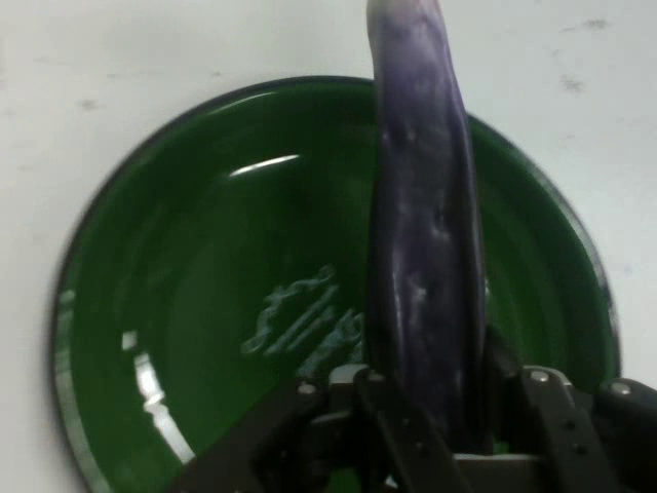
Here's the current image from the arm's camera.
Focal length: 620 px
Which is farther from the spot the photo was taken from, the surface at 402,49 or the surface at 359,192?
the surface at 359,192
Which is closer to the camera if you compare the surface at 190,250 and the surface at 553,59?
the surface at 190,250
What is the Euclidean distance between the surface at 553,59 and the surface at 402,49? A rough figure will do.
around 18 cm
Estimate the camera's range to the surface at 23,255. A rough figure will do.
around 28 cm
